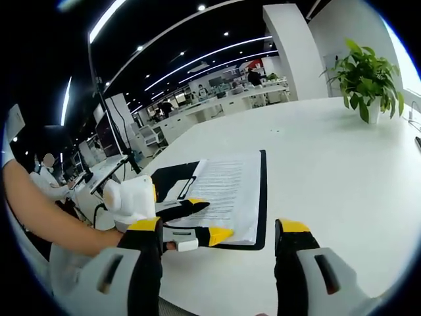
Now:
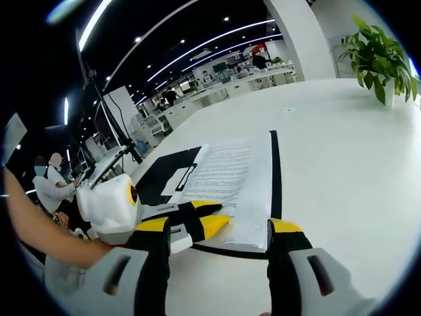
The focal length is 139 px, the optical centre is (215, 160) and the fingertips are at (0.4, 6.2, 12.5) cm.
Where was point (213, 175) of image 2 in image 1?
[210, 186]
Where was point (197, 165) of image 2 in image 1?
[196, 178]
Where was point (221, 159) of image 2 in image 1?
[217, 173]
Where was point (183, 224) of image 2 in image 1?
[193, 230]
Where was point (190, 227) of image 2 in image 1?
[198, 232]
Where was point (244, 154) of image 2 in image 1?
[237, 169]
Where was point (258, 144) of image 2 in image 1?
[249, 161]
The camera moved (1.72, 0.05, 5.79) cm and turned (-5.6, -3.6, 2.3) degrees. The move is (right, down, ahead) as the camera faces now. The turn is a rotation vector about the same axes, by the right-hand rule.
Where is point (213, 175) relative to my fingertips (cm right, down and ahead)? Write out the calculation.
In image 1: (210, 186)
Lens distortion: small
Corrected for the turn = (210, 186) rotated by (5.6, 3.6, -2.3) degrees = (220, 172)
Disparity in x = 220 - 213 = 7 px, too small to triangulate
Depth by eye ~ 29.6 cm
Right of the camera = (x - centre x) * depth / focal length = (213 - 215) * 29.6 / 139 = -0.4 cm
Down from the camera = (y - centre y) * depth / focal length = (175 - 160) * 29.6 / 139 = 3.2 cm
Offset = (right, down, depth) - fingertips = (-0.4, 3.2, 29.6) - (0.4, 6.2, 12.5) = (-0.8, -3.0, 17.1) cm
Would closing now pinch that exact spot? no
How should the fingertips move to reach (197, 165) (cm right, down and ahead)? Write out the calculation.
In image 1: (196, 178)
Lens distortion: small
Corrected for the turn = (196, 178) rotated by (5.6, 3.6, -2.3) degrees = (205, 165)
Disparity in x = 205 - 197 = 8 px, too small to triangulate
Depth by eye ~ 36.2 cm
Right of the camera ~ -4.9 cm
Down from the camera ~ 1.2 cm
Offset = (right, down, depth) - fingertips = (-4.9, 1.2, 36.2) - (0.4, 6.2, 12.5) = (-5.3, -5.0, 23.7) cm
Would closing now pinch that exact spot? no
